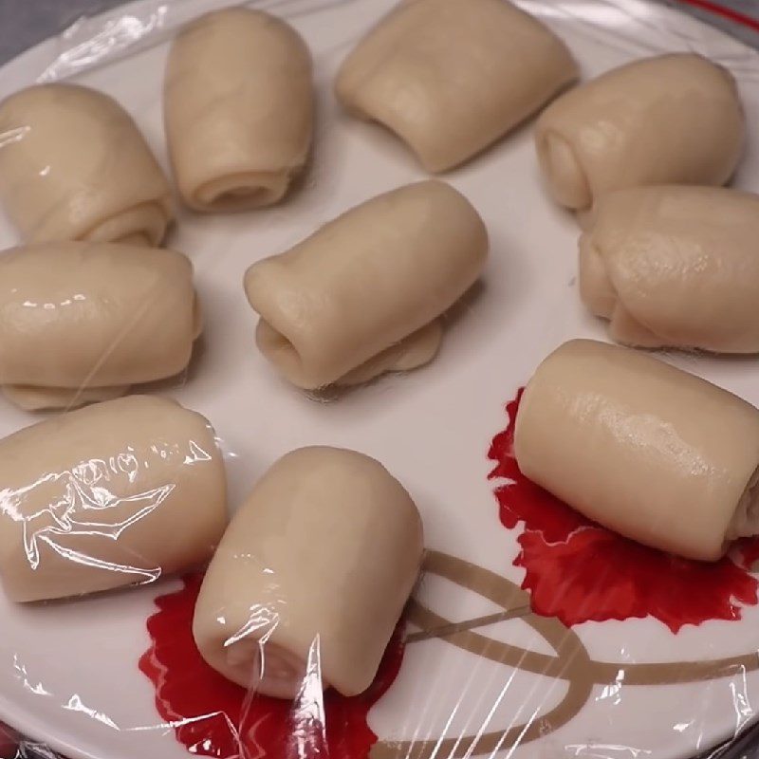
A gripper closing on the raw dough cylinder at (310,576) needs an opening of about 4.2 centimeters.
